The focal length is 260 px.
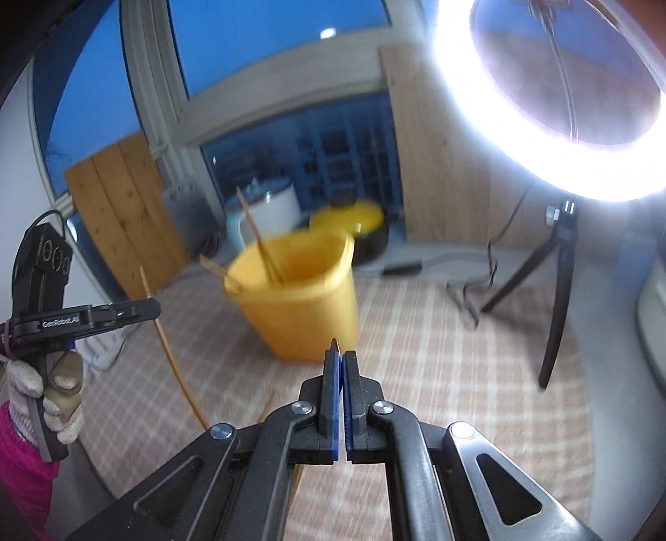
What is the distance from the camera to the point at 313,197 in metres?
0.67

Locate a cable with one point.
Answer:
(462,298)

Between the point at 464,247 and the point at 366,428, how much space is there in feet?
1.56

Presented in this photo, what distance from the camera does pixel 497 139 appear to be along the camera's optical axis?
18.1 centimetres

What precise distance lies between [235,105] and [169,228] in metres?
0.39

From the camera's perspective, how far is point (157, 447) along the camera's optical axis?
253 millimetres

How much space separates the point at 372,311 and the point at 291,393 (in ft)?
0.56

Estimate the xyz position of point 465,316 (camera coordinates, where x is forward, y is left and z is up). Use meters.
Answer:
(0.333, -0.188, -0.041)

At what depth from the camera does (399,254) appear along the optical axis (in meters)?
0.48

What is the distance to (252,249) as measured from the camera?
32.2 cm

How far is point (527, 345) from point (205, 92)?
0.86m

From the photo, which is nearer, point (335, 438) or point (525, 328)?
point (335, 438)

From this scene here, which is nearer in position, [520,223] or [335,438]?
[335,438]

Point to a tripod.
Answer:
[558,300]

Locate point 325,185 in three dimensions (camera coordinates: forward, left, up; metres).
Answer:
(0.631, 0.026, 0.268)

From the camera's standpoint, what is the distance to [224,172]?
69.1 centimetres

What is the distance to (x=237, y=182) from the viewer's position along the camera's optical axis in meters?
0.70

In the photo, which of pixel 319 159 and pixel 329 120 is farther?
pixel 319 159

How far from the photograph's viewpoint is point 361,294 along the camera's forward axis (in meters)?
0.42
